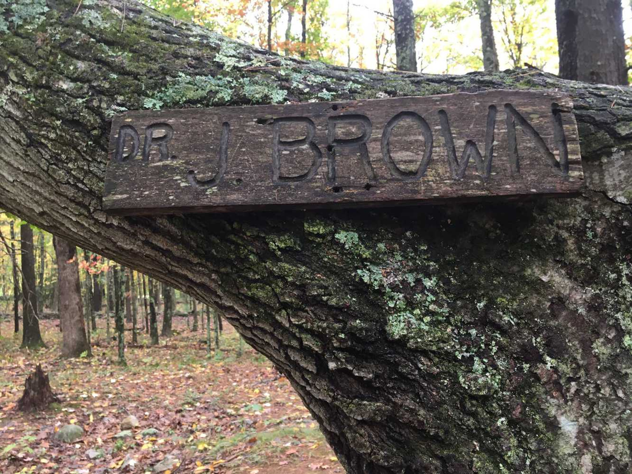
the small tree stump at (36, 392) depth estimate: 470 cm.
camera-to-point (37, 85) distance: 173 cm.
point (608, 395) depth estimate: 153 cm.
